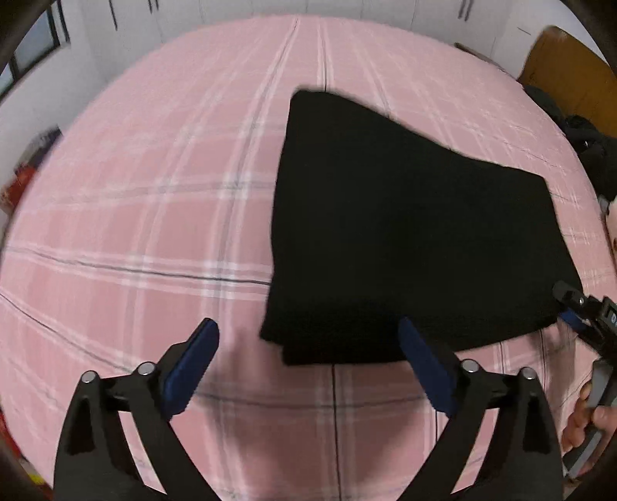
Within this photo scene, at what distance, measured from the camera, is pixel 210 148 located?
224mm

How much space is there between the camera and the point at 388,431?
0.409 feet

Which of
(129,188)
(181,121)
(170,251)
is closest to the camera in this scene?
(170,251)

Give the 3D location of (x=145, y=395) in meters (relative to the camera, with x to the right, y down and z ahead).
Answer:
(-0.051, 0.045, 0.051)

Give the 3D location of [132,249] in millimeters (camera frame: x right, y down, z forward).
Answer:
(-157, -2, 172)

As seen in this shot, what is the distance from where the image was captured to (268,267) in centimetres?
17.2

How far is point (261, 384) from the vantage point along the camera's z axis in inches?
5.41

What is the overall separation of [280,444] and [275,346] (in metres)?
0.072

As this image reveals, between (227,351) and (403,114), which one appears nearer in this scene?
(227,351)

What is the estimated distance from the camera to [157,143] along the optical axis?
230 mm

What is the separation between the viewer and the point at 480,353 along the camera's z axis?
147mm

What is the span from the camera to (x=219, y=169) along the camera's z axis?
0.690ft

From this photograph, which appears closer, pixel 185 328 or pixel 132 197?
pixel 185 328

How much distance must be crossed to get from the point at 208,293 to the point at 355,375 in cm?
11.9

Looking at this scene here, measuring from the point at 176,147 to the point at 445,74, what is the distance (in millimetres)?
614

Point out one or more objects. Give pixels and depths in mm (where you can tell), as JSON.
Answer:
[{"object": "wooden headboard", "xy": [570, 73]}, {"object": "pink plaid bed", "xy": [154, 215], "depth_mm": 187}]

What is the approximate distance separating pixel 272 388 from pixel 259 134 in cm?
24.0

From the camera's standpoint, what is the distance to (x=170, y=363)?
72mm
